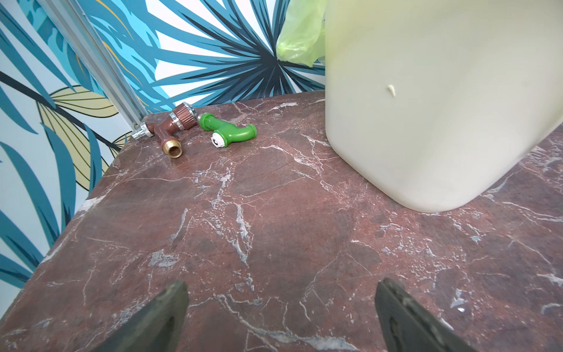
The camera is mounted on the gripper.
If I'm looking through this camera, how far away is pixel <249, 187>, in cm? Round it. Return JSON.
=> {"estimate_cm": 25}
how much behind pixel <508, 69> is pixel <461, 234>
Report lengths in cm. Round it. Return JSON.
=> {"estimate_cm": 8}
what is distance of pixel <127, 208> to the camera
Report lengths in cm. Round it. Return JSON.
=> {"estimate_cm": 25}
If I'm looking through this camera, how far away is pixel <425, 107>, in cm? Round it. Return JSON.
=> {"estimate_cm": 14}
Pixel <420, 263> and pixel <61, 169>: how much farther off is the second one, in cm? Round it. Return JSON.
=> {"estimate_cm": 13}
